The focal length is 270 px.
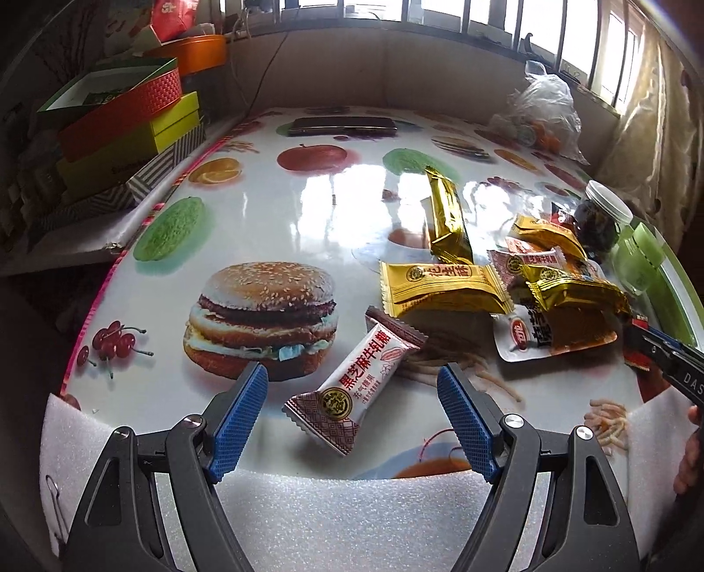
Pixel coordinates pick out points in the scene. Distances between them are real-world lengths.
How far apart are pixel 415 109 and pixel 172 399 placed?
649 millimetres

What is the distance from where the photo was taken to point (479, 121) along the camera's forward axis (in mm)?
491

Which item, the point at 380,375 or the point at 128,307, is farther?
the point at 128,307

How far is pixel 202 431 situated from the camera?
65 mm

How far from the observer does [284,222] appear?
20.5cm

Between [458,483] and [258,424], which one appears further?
[258,424]

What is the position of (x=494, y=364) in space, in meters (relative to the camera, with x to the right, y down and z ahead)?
(0.083, 0.040, 0.135)

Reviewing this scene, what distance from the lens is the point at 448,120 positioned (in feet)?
1.48

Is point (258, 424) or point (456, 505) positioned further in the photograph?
point (258, 424)

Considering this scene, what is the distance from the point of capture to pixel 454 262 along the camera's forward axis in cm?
16.7

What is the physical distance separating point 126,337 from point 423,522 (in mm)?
203

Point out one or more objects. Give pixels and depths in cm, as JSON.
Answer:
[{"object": "table", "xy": [273, 211], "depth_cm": 21.4}]

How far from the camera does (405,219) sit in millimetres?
211

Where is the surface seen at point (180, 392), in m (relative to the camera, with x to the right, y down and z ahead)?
(-0.092, 0.053, 0.120)

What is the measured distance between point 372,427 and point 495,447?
0.216 ft

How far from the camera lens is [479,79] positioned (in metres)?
0.42

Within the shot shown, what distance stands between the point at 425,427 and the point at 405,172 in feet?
0.82

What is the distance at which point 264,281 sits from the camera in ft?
0.55
